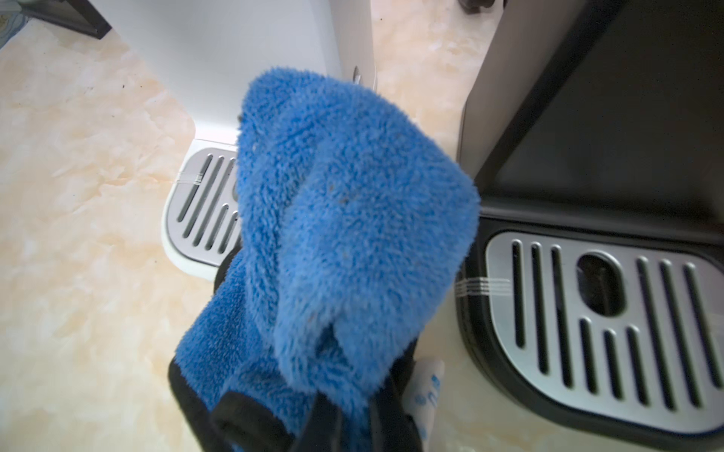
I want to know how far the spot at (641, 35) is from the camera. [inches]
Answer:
2.4 inches
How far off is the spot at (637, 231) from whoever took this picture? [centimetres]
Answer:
12.3 centimetres
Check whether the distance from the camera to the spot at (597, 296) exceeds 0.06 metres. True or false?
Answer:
true
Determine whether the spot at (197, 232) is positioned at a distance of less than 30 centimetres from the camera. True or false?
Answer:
true
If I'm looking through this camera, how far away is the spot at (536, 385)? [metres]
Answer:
0.110 metres
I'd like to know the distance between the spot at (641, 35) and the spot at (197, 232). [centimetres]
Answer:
19.5 centimetres
